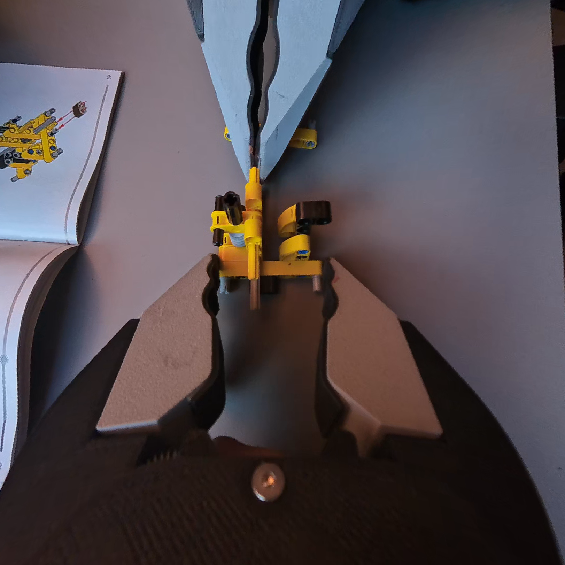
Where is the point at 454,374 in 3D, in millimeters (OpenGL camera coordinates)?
(45, -24, -75)

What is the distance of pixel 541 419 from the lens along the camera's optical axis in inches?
5.60

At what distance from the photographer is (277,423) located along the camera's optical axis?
0.135m

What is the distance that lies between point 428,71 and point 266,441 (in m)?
0.248

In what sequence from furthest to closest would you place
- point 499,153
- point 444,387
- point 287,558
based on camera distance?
point 499,153 > point 444,387 > point 287,558

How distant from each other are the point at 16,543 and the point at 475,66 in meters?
0.297

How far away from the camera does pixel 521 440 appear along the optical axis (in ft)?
0.458

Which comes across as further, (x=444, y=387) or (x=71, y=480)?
(x=444, y=387)

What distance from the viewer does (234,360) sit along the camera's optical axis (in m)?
0.141

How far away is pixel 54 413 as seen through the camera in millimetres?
62

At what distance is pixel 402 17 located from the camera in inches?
8.02

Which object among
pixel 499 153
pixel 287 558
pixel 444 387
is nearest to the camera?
pixel 287 558

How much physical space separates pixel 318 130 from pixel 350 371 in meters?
0.156

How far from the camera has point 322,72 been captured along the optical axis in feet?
0.413

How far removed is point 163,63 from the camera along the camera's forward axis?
18.4 cm

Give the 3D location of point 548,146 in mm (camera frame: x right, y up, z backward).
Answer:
(165, 85, -183)

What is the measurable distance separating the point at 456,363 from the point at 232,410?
116 millimetres

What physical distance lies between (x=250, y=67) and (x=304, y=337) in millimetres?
129

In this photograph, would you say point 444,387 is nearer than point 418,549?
No

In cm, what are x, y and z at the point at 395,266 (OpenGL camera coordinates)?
(6.3, 0.8, -15.8)

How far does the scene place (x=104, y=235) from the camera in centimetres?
15.3
